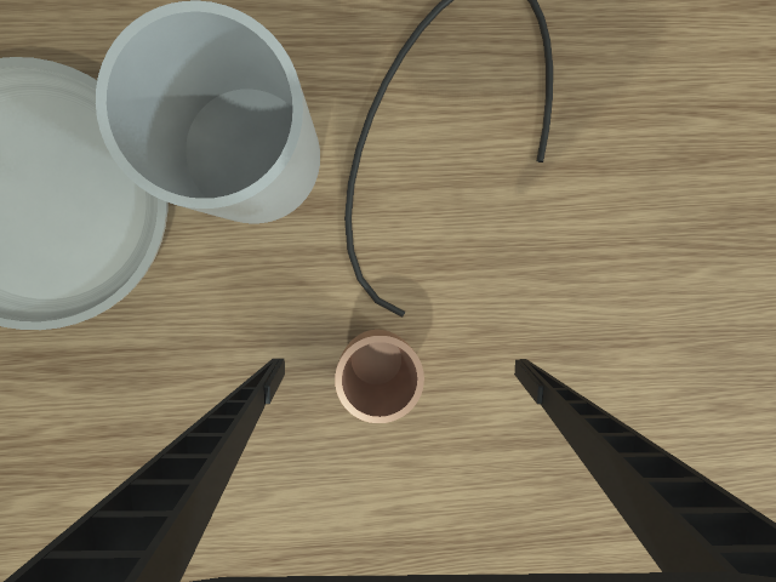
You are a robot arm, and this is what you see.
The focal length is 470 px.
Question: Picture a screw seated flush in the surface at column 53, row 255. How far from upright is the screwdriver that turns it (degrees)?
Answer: 0 deg

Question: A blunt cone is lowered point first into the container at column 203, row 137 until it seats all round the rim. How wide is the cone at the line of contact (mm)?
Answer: 77 millimetres

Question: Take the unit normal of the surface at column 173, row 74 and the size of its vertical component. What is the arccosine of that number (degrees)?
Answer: 90 deg

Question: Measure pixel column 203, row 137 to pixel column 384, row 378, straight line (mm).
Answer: 188 millimetres

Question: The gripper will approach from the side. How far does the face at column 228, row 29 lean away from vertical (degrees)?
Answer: 0 deg

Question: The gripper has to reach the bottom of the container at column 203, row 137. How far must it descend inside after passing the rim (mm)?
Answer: 90 millimetres

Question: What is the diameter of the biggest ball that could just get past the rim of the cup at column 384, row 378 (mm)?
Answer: 41 millimetres

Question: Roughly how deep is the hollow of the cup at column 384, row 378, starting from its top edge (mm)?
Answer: 50 millimetres

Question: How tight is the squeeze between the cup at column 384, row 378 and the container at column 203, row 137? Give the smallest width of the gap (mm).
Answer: 84 millimetres

